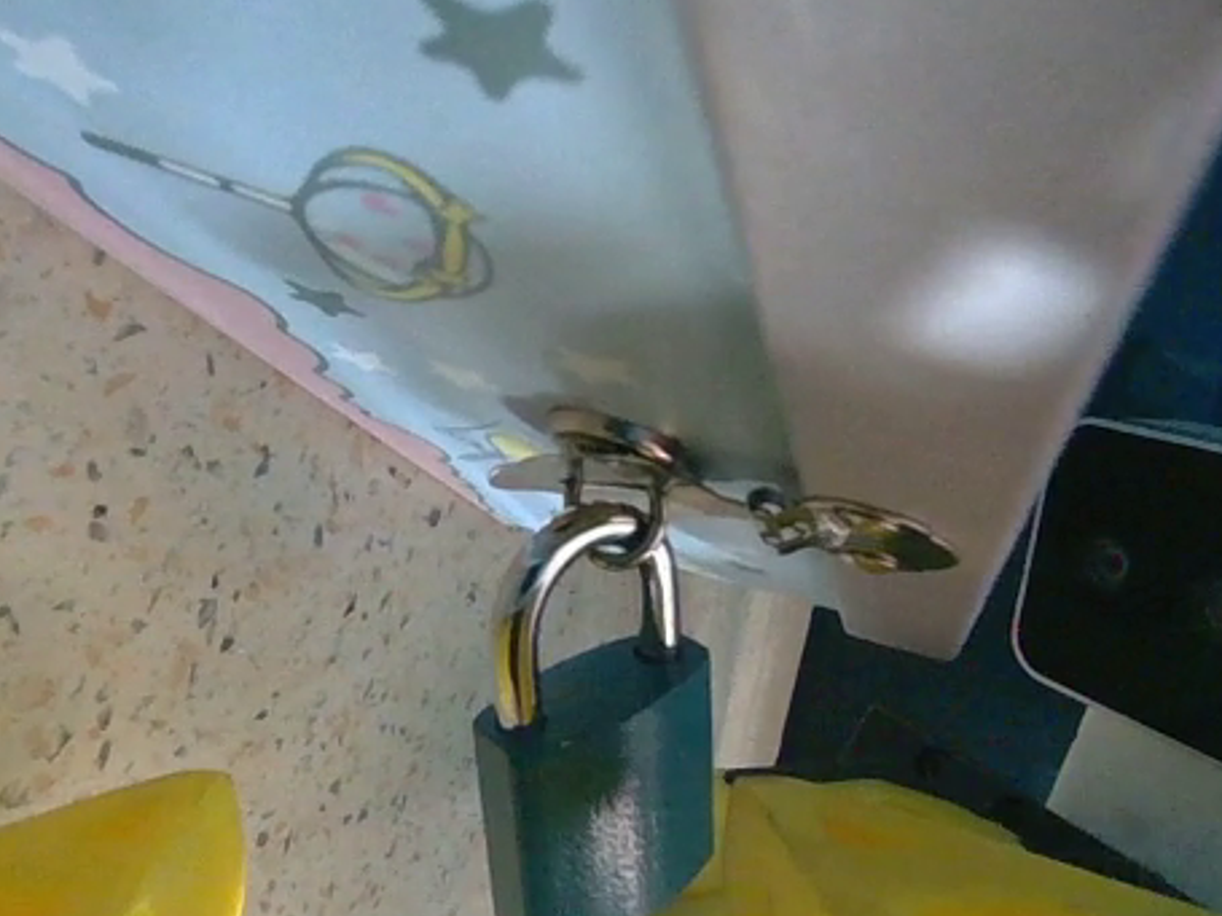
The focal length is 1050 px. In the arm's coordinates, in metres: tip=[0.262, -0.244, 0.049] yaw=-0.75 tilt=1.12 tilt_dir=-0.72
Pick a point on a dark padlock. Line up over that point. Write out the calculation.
Dark padlock: pixel (594, 769)
Going straight down, the gripper lands at: (481, 828)
Offset right in the picture ≈ 0.008 m
Offset up in the picture ≈ 0.005 m
Picture right, in the arm's axes = (cos(yaw), sin(yaw)) = (cos(-0.75), sin(-0.75)) = (0.732, -0.682)
Picture up, in the arm's axes = (-sin(yaw), cos(yaw)) = (0.682, 0.732)
Move = offset right × picture right + offset up × picture up = 0.008 × (0.732, -0.682) + 0.005 × (0.682, 0.732) = (0.009, -0.002) m
New position = tip + move = (0.262, -0.244) + (0.009, -0.002) = (0.271, -0.246) m
Length of the move = √(0.009² + (-0.002)²) = 0.009 m
Lined up already (within 0.02 m)? 0.009 < 0.02, so yes
